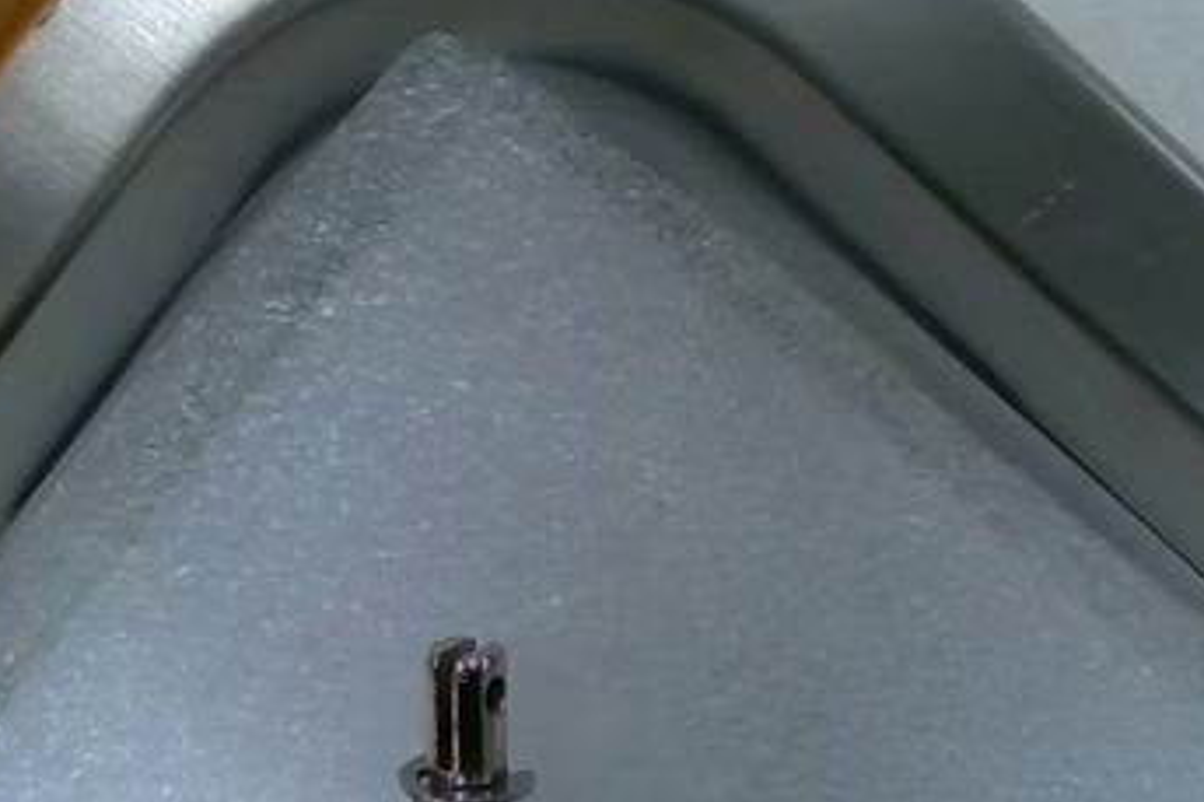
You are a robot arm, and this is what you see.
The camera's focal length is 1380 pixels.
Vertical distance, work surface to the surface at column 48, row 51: 29 mm
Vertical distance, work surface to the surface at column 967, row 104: 29 mm
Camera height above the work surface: 114 mm
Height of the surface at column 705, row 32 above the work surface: 26 mm
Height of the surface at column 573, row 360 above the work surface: 0 mm
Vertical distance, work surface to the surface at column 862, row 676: 0 mm
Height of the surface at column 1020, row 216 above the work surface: 29 mm
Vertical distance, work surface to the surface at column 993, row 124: 29 mm
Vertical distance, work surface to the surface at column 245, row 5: 28 mm
